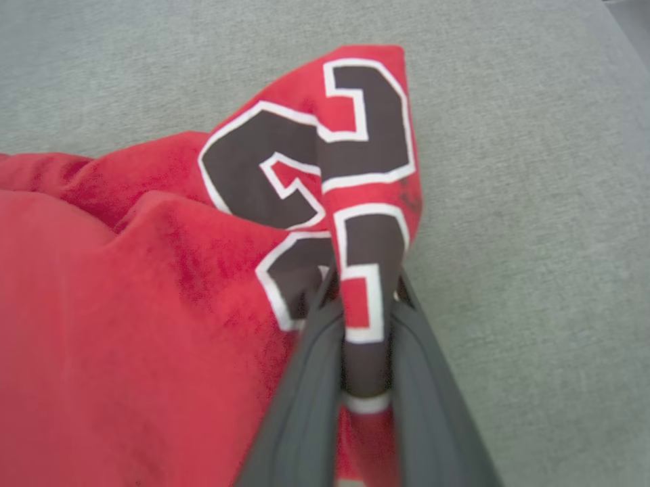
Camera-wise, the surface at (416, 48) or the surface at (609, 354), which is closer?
the surface at (609, 354)

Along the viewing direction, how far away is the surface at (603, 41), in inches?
6.7 inches

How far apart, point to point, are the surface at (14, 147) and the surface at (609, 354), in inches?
12.4 inches

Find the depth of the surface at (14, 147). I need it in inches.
7.5 inches

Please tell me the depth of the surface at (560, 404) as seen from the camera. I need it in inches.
4.9 inches

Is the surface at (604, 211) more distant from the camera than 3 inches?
yes

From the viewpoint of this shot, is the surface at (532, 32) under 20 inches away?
yes

